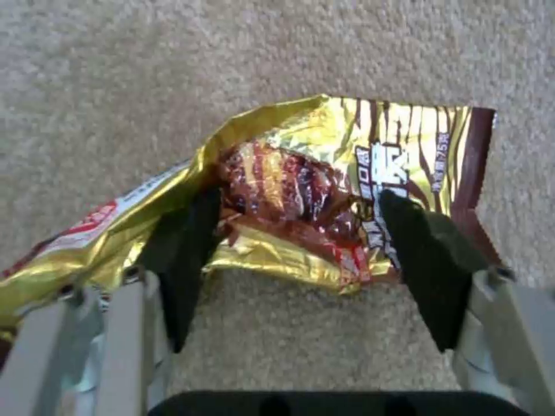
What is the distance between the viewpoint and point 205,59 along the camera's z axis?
0.129 meters

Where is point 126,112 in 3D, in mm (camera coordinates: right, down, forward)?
(-67, -32, 123)

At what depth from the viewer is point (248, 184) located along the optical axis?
0.117 metres

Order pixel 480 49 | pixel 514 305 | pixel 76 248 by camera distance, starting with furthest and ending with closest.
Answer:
pixel 480 49 > pixel 76 248 > pixel 514 305

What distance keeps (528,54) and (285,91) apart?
124mm

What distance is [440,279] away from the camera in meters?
0.091

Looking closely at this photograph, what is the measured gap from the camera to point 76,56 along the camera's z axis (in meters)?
0.123

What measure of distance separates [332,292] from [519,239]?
0.092 metres

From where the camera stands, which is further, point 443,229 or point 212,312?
point 212,312

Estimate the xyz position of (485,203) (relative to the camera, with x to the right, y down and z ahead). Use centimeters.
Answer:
(9.9, -0.2, 13.4)

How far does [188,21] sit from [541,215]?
18.0cm

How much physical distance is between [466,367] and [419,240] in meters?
0.032

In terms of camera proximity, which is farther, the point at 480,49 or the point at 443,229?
the point at 480,49

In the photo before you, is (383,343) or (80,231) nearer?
(80,231)

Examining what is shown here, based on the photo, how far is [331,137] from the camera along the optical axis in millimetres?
119

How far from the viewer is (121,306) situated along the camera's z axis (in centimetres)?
7.0

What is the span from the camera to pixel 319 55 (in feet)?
0.437

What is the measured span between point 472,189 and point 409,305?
4.8cm

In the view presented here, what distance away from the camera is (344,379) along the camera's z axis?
0.124m

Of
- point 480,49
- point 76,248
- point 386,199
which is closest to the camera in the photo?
point 76,248

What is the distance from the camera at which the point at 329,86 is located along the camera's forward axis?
0.434 feet

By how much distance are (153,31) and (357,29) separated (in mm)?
95

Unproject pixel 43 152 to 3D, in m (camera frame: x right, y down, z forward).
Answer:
(-0.102, -0.018, 0.121)
